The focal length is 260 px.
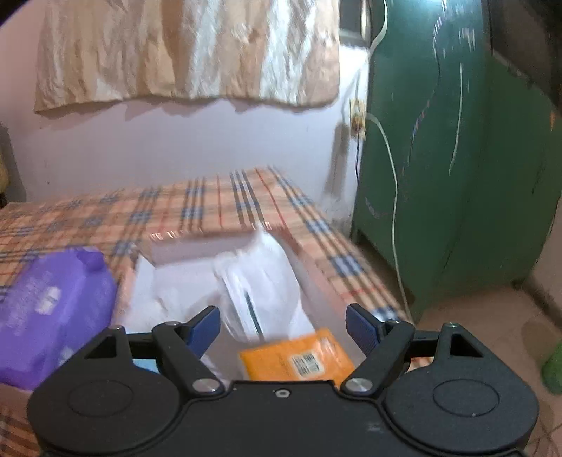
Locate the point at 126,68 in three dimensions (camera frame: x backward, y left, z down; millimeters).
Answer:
(-664, 579, -659)

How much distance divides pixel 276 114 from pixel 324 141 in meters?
0.225

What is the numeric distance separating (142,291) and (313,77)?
0.960m

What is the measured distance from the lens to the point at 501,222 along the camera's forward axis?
61.1cm

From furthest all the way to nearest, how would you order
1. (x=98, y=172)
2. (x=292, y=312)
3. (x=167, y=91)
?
1. (x=98, y=172)
2. (x=167, y=91)
3. (x=292, y=312)

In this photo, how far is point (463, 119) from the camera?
0.481 meters

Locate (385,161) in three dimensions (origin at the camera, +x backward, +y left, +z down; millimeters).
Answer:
(-858, -366, -306)

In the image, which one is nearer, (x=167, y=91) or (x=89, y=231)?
(x=89, y=231)

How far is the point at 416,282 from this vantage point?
0.762m

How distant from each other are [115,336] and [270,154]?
3.276 ft

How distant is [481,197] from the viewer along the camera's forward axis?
54.6cm

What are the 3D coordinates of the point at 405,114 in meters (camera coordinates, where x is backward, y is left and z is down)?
(-0.708, -0.395, -0.431)

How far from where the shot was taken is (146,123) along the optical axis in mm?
810

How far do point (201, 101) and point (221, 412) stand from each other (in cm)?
100.5

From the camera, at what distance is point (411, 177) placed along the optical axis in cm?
73.2

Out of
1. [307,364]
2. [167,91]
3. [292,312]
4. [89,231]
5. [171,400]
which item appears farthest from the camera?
[167,91]

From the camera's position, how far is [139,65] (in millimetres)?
671

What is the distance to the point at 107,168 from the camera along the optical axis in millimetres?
848

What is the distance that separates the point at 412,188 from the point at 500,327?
0.665 m

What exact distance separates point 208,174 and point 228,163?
0.299 ft

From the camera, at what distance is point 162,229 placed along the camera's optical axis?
36.8 centimetres

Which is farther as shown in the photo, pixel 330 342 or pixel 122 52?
pixel 122 52

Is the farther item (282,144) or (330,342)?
(282,144)
